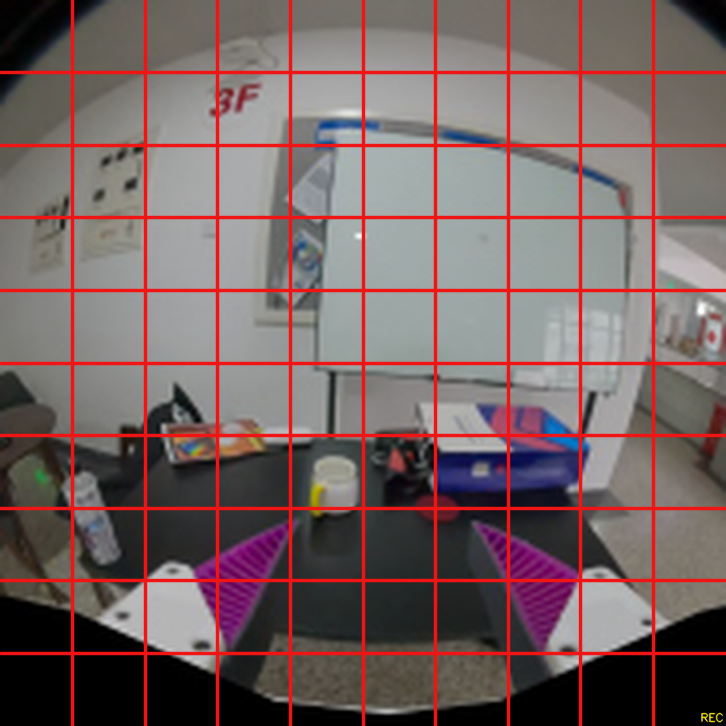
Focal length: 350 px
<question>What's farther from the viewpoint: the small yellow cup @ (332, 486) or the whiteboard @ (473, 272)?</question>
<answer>The whiteboard is the more distant one.</answer>
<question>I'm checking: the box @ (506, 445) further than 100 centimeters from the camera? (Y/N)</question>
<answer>N</answer>
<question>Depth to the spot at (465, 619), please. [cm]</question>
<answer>I'd estimate 39.4 centimeters.</answer>
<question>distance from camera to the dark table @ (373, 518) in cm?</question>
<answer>Roughly 63.0 centimeters.</answer>
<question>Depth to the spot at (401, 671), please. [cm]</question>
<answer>86.8 centimeters, roughly.</answer>
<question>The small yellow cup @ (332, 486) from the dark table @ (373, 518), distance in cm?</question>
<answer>Just about 10.6 centimeters.</answer>
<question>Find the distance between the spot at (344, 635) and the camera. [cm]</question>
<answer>It's roughly 37.1 centimeters from the lens.</answer>
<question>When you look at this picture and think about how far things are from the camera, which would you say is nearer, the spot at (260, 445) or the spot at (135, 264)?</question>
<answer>The spot at (260, 445), by the look of it.</answer>
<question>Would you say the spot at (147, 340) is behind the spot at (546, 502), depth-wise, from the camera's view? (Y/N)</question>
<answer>Y</answer>
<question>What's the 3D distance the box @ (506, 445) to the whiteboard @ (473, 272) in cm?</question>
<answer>They're about 64.2 centimeters apart.</answer>
